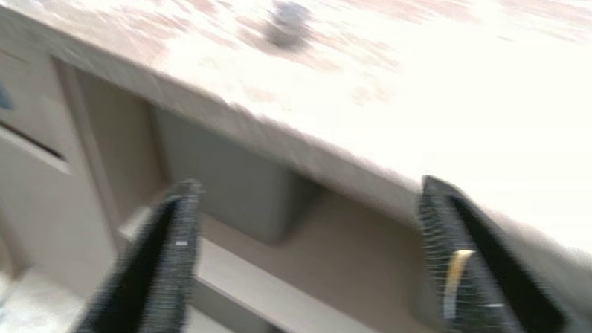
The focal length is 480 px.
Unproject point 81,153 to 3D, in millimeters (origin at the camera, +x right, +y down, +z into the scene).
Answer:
(-300, -18, 662)

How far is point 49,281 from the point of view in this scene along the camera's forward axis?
3.872 feet

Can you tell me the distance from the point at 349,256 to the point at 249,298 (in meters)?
0.183

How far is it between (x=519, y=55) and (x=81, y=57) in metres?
0.413

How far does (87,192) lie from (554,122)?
2.048 feet

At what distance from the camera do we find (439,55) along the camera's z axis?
46.2 centimetres

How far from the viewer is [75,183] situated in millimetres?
731

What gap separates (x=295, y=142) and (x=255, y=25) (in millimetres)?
157

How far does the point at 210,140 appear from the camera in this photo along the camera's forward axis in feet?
2.214

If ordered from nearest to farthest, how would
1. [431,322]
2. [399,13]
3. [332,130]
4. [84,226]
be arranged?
1. [332,130]
2. [399,13]
3. [431,322]
4. [84,226]

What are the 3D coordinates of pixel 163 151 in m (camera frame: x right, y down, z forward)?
(-0.220, -0.025, 0.792)

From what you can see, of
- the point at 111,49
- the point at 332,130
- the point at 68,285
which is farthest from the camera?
the point at 68,285

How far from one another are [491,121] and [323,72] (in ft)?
0.468

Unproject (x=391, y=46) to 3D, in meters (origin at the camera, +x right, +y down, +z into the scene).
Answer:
(0.088, -0.111, 0.466)

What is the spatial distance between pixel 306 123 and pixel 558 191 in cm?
18.7

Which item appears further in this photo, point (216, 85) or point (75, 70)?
point (75, 70)

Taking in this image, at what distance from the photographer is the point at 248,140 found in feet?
1.322

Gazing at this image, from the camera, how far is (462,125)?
38.9 cm

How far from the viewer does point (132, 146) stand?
0.719 meters

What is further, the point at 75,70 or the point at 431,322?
the point at 431,322

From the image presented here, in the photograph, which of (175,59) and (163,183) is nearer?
(175,59)

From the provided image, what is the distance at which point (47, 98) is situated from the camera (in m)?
0.614

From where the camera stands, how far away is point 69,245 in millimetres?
938
